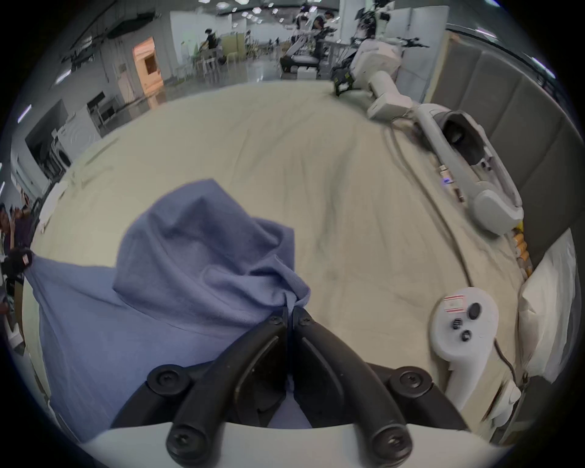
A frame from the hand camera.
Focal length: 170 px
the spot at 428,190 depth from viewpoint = 18.1 cm
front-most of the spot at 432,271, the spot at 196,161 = the spot at 432,271
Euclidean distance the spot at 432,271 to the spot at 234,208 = 18.9 cm
